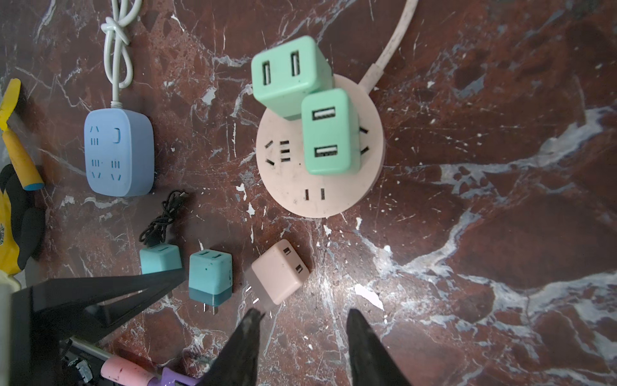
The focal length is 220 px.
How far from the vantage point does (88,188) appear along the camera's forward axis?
0.342m

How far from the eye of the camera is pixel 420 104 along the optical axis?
0.523ft

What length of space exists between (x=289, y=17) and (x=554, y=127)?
0.681 feet

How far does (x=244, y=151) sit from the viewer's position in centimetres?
22.2

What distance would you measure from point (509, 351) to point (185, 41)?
0.387 meters

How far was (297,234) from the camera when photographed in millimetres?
206

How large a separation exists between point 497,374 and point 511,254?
0.268 feet

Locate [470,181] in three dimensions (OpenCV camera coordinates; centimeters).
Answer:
(11.9, -0.9, 15.1)

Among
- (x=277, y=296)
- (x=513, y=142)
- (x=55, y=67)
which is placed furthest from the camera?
(x=55, y=67)

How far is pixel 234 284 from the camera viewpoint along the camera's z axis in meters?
0.240

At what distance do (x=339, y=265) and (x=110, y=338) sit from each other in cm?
40.8

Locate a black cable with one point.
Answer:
(163, 217)

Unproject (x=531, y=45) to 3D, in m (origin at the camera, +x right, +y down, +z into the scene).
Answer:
(0.143, -0.086, 0.135)

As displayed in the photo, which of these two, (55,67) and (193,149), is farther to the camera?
(55,67)

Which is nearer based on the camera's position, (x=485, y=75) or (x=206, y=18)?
(x=485, y=75)

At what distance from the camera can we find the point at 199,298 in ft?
0.735

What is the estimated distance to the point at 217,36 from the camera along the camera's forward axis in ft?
0.739

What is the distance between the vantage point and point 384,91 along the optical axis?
16.8 cm

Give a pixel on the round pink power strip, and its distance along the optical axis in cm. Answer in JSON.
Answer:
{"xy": [320, 200], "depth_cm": 16.4}
